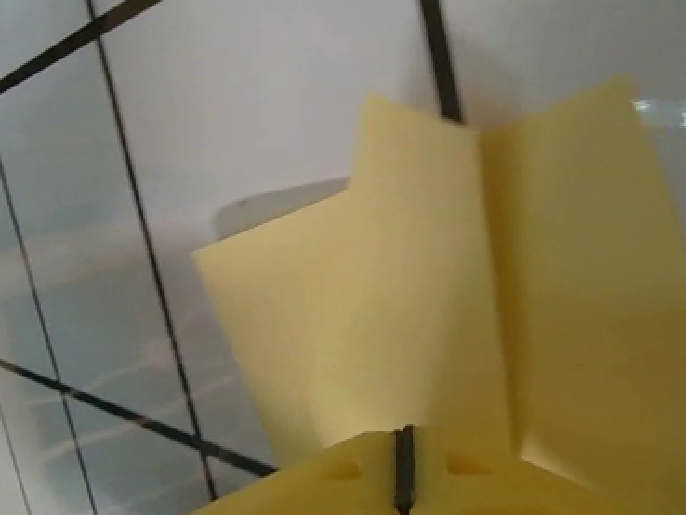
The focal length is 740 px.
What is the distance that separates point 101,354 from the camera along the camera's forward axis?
21.9cm

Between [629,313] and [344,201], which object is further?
[344,201]

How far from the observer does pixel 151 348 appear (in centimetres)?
19.0

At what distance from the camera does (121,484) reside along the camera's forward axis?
0.238 m

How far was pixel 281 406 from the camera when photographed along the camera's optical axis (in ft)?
0.478

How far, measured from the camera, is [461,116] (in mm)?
91

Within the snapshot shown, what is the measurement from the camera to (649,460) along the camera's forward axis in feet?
0.279

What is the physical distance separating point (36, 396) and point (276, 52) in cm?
21.8

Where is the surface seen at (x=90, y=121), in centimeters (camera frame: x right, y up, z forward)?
(-6.2, 3.3, 18.1)

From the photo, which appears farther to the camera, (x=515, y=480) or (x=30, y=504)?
(x=30, y=504)

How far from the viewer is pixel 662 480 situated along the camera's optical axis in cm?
8.4

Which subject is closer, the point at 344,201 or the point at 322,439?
the point at 344,201

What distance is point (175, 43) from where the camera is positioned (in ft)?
0.459

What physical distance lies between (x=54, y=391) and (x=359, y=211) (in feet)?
0.639

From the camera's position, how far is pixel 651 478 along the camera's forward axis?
85 millimetres

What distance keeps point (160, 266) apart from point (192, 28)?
6.0cm

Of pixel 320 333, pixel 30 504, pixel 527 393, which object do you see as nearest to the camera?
pixel 527 393

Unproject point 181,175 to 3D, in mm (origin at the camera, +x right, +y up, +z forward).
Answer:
(-33, 17, 153)

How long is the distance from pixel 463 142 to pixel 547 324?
0.082 feet

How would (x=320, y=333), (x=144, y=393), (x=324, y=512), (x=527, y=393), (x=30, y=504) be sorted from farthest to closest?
(x=30, y=504), (x=144, y=393), (x=320, y=333), (x=527, y=393), (x=324, y=512)

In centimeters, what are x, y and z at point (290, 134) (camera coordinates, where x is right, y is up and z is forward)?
(-0.8, 2.0, 12.0)

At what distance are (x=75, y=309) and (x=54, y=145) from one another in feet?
0.170

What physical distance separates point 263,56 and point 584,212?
62mm
